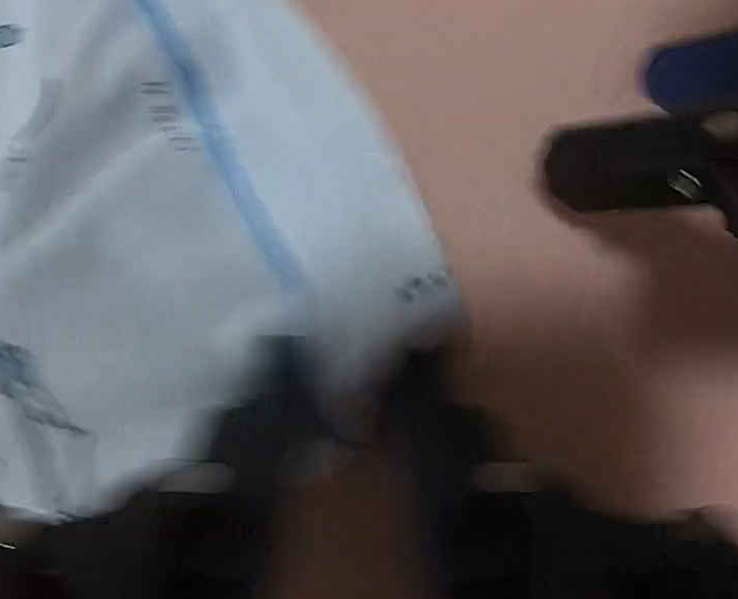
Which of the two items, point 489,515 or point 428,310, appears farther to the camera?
point 428,310

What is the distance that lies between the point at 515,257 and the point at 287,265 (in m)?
0.061

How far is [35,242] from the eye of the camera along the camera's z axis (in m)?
0.135

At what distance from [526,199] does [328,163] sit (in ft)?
0.183

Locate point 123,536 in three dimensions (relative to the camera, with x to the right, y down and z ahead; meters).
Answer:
(-0.031, 0.032, 0.075)

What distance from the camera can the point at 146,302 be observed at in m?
0.137

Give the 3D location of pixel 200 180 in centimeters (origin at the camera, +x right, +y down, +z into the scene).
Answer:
(-3.9, -2.7, 14.2)

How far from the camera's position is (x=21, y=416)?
0.127m

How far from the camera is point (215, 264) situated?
0.141 meters

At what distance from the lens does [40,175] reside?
139mm

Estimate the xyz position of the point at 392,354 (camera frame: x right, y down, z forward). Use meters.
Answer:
(0.005, 0.012, 0.141)

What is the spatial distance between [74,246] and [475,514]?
10.6cm

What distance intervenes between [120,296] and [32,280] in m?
0.022

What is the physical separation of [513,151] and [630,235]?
41mm

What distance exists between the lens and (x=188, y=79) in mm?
144

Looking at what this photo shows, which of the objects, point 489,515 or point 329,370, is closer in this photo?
point 489,515

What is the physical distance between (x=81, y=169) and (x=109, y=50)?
0.107ft

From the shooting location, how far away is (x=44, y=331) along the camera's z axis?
5.19 inches

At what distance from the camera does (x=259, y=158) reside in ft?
0.472

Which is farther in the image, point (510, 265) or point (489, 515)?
point (510, 265)

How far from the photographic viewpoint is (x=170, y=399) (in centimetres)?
13.4
